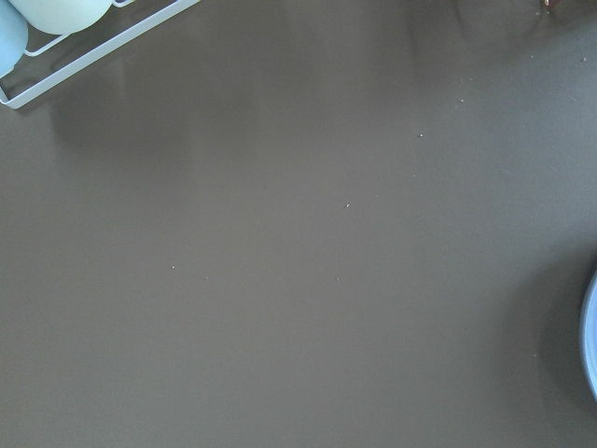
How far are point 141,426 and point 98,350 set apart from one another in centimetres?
7.5

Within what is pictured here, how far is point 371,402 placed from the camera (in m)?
0.38

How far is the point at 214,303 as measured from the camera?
14.93 inches

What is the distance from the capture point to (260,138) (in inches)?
15.15

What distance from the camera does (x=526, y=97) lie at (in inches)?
15.31

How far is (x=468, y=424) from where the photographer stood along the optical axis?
379 mm

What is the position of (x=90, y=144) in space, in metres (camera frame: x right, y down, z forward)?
(-0.184, -0.073, 0.383)

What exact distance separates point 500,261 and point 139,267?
0.32 m

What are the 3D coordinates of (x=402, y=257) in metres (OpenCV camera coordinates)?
(0.091, 0.027, 0.383)

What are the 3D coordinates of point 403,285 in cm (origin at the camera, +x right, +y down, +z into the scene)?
(9.2, 5.2, 38.2)

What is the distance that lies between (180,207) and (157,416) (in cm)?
18.2

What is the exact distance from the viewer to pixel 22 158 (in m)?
0.38

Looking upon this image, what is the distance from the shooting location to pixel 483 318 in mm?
382

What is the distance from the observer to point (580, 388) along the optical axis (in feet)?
1.25

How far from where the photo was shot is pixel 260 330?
14.92 inches

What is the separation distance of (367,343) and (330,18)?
11.48 inches

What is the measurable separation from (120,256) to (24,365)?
0.13 m

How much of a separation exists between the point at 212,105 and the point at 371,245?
187 millimetres
